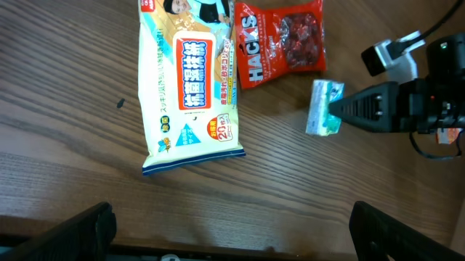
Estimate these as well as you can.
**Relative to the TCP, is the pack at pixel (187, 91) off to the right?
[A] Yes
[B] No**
B

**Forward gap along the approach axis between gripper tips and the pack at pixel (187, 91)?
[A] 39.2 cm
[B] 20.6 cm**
B

